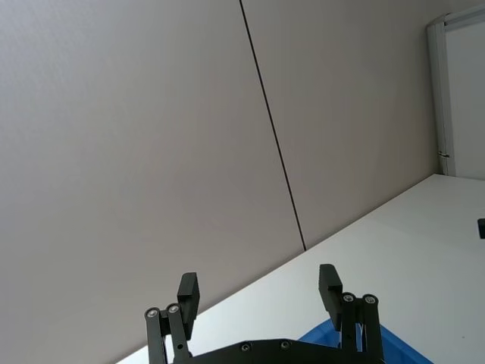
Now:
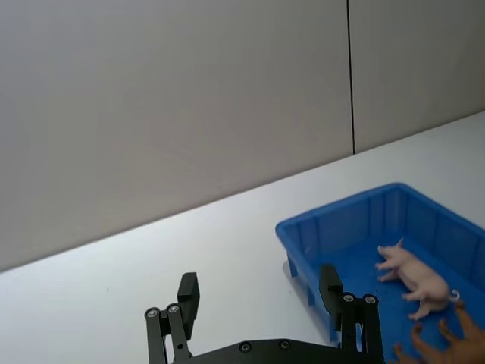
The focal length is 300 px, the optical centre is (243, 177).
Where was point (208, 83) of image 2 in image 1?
[136, 213]
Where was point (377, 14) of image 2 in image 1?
[299, 117]
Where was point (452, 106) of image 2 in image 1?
[386, 185]
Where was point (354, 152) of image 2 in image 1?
[305, 248]
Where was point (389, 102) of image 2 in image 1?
[328, 193]
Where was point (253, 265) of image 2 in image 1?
out of view
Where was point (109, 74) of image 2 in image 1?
[15, 227]
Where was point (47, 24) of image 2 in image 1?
out of view
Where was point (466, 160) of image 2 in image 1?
[412, 247]
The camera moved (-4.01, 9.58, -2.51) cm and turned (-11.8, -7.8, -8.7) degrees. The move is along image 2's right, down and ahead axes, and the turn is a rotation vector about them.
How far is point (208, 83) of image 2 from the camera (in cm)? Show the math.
Same point in image 1: (136, 213)
Lens distortion: small
With the camera's turn undone = (136, 213) rotated by (11.8, 7.8, 8.7) degrees = (181, 138)
Parallax in y = 138 - 83 = 55 px
Pixels from centre = 138 - 177 = -39 px
Depth = (focal length * move down - pixels from centre * move ahead) / parallax = (300 * 9.58 - (-39) * (-2.51)) / 55 = (2874 - 97.89) / 55 = 2776.11 / 55 = 50.5 cm
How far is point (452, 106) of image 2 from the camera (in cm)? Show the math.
Same point in image 1: (386, 185)
Lens distortion: small
With the camera's turn undone = (386, 185) rotated by (11.8, 7.8, 8.7) degrees = (443, 148)
Parallax in y = 148 - 106 = 42 px
Pixels from centre = 148 - 177 = -29 px
Depth = (focal length * move down - pixels from centre * move ahead) / parallax = (300 * 9.58 - (-29) * (-2.51)) / 42 = (2874 - 72.79) / 42 = 2801.21 / 42 = 66.7 cm
